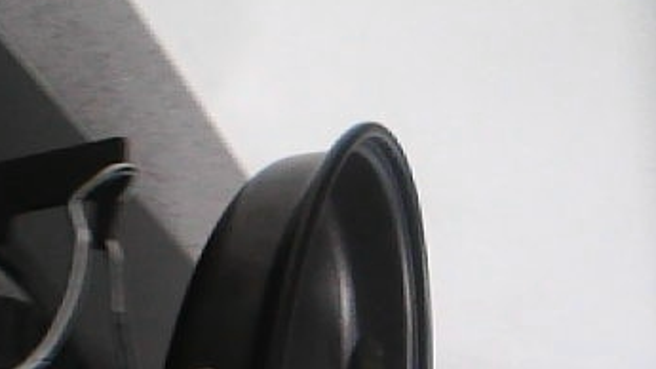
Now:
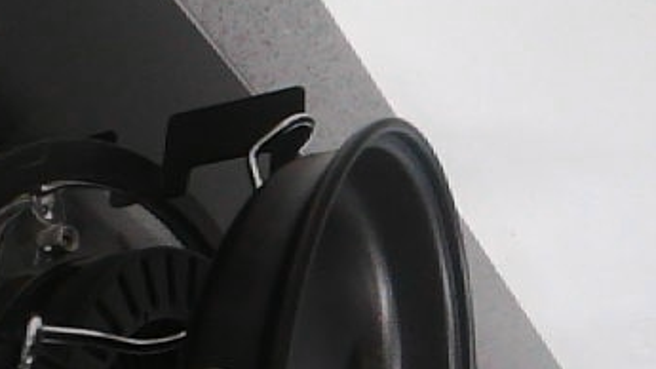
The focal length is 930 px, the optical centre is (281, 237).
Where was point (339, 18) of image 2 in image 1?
[181, 66]
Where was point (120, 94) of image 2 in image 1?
out of view
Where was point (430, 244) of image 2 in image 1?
moved
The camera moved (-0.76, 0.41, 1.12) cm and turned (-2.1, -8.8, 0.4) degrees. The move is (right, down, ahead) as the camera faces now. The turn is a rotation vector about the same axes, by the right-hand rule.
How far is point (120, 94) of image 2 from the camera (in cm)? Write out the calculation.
Same point in image 1: out of view, so can't triangulate
Depth by eye ≈ 32.1 cm
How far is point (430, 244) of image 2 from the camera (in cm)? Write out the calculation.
Same point in image 1: it moved, so can't triangulate
Depth by eye ≈ 27.9 cm
